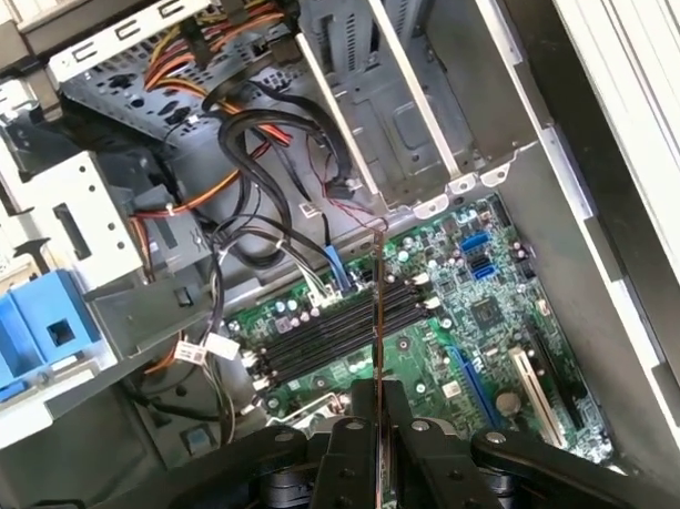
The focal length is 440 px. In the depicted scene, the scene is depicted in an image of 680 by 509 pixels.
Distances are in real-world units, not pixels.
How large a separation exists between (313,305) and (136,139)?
0.175m

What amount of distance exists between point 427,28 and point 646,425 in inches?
12.47

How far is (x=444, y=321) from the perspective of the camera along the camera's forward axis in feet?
1.150

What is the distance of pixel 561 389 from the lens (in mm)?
346

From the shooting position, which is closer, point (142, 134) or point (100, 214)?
point (100, 214)

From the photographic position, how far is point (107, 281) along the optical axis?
21.4 cm

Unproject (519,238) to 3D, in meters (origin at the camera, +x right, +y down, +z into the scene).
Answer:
(0.143, -0.012, 0.346)

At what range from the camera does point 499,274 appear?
34.9 cm

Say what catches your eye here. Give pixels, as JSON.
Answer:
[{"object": "ram", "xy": [378, 343]}]

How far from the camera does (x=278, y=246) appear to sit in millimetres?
302

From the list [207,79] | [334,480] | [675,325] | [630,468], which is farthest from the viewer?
[630,468]

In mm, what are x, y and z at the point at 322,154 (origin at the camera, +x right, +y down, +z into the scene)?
(-14, -81, 357)

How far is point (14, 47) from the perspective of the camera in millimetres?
196

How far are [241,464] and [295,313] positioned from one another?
0.259 meters

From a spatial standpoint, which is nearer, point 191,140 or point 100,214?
point 100,214

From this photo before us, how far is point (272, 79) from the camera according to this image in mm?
334

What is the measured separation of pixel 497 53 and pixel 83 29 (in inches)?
7.88

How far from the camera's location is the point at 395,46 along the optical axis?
210mm
